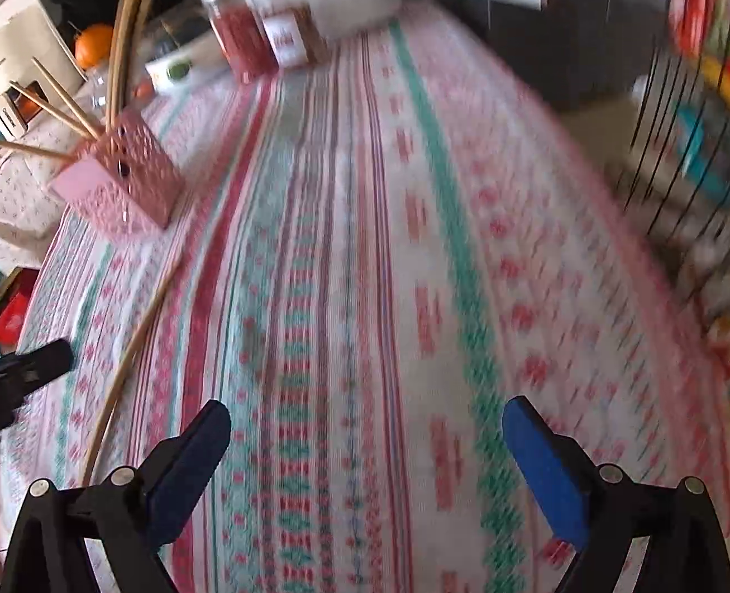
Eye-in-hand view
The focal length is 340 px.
Q1. Depth to point column 270, row 402, please.
A) 86 millimetres
B) 165 millimetres
C) 319 millimetres
A1. B

Q2. Is the separation between point column 540, row 382 and the camera under 60 millimetres?
A) No
B) Yes
A2. A

Q3. Say the depth of point column 631, row 109.
A) 674 millimetres
B) 944 millimetres
A3. A

Q4. Depth reading at point column 423, row 189?
A) 217 millimetres
B) 143 millimetres
A4. A

